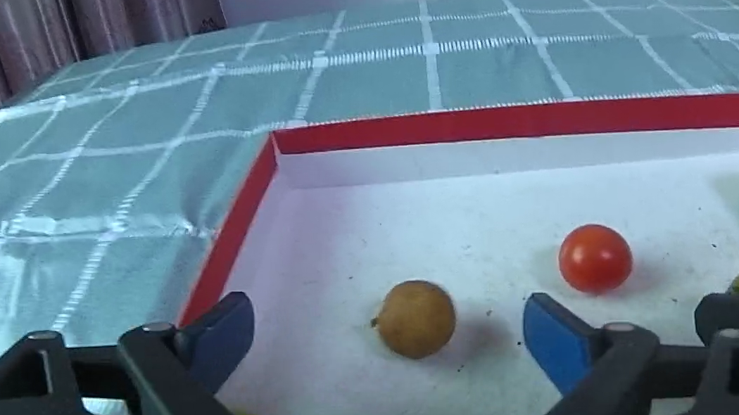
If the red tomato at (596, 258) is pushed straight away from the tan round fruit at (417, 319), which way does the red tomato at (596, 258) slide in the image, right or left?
right

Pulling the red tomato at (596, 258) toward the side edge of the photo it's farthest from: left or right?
left

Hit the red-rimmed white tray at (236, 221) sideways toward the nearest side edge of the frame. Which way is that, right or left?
left

